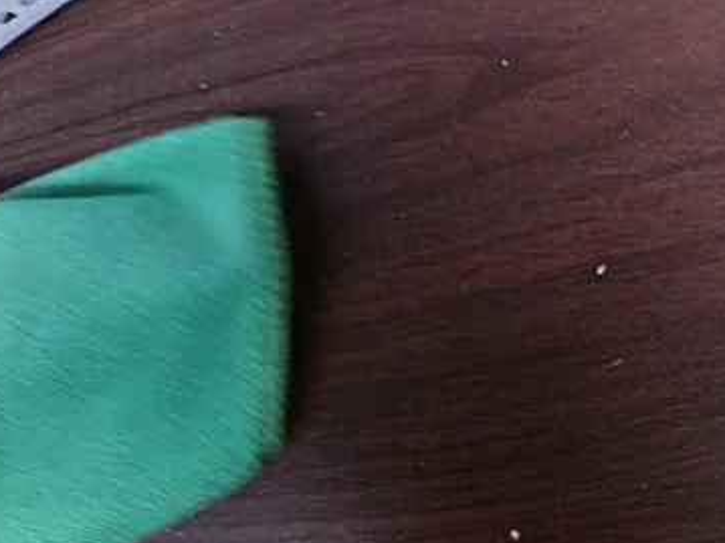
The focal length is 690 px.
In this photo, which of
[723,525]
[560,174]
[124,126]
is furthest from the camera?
[124,126]

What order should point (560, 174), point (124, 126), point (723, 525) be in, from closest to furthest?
1. point (723, 525)
2. point (560, 174)
3. point (124, 126)

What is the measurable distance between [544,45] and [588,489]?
10.4 cm

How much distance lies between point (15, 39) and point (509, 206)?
172 millimetres

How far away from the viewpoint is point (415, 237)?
157mm

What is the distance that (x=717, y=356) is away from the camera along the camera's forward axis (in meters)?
0.135

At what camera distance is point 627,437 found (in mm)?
137

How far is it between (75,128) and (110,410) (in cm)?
8.9

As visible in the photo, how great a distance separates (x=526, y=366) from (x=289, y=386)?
0.177 feet

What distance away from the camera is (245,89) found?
17.6 cm

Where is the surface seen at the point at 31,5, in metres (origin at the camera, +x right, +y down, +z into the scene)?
(-0.100, -0.083, 0.183)

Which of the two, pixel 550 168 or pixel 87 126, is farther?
pixel 87 126

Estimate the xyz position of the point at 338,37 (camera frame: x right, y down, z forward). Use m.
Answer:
(-0.006, -0.061, 0.172)

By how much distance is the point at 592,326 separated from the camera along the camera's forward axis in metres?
0.143

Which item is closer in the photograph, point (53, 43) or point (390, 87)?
point (390, 87)

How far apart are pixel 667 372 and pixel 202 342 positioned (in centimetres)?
10.3

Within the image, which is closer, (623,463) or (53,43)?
(623,463)

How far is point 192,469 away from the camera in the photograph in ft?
0.492

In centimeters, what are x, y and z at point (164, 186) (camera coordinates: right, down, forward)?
(-4.8, -2.1, 16.2)

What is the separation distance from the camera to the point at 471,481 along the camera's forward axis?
0.143 metres

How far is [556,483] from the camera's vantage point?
0.455 ft

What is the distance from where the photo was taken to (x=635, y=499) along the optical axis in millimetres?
134

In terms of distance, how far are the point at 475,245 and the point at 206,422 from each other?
7.3 cm
